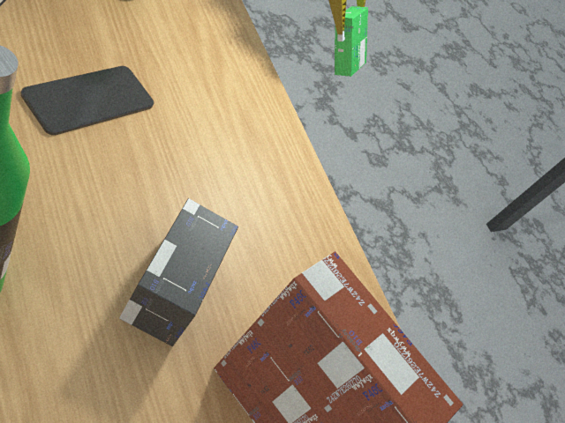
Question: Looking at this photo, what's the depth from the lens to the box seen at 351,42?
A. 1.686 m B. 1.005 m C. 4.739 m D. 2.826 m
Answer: B.

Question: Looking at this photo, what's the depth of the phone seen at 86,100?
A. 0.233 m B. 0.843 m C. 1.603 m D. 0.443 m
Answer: B.

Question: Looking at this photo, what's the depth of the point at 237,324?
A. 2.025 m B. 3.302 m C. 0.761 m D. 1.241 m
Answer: C.

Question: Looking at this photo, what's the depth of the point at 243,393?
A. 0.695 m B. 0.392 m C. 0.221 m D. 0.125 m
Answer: A.

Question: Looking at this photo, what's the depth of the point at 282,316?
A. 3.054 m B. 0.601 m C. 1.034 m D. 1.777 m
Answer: B.

